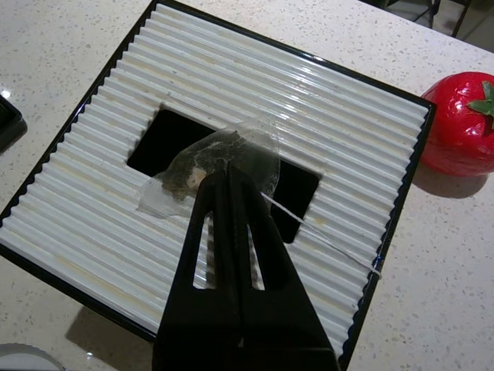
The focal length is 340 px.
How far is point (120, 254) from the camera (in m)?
0.124
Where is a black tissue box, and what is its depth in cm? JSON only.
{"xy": [112, 213], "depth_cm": 12.9}
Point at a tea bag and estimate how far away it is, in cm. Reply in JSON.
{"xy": [224, 152], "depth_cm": 12.8}
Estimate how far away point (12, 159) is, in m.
0.305
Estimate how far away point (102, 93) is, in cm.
14.8
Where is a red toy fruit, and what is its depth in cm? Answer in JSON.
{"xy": [475, 125], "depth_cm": 24.0}
